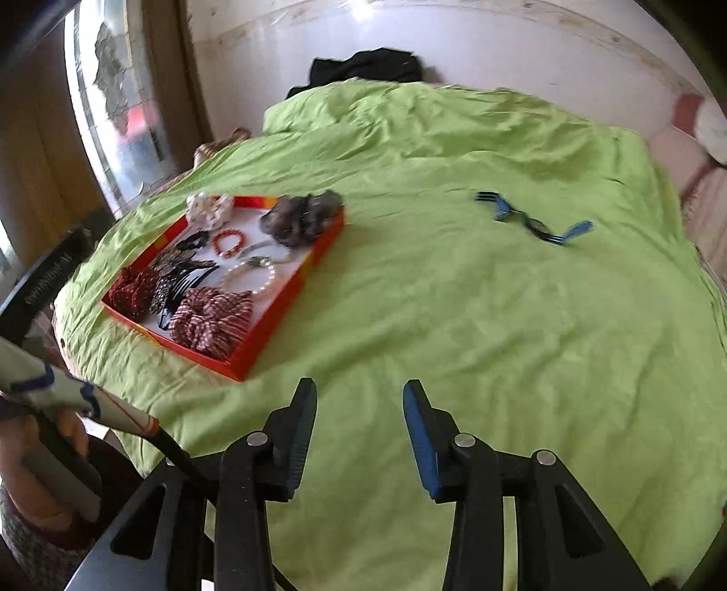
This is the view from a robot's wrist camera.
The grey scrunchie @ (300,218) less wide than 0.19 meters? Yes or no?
Yes

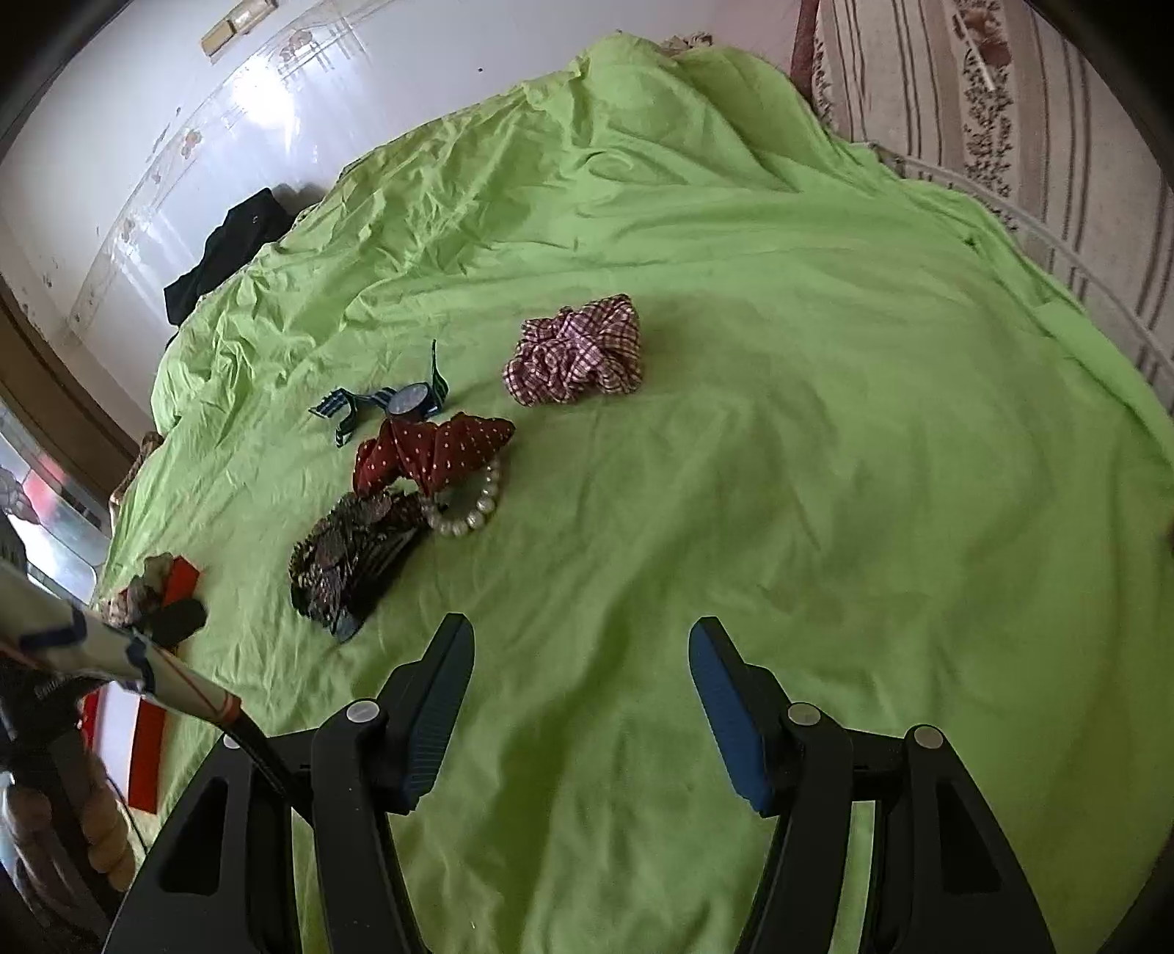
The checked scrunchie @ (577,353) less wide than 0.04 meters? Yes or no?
No

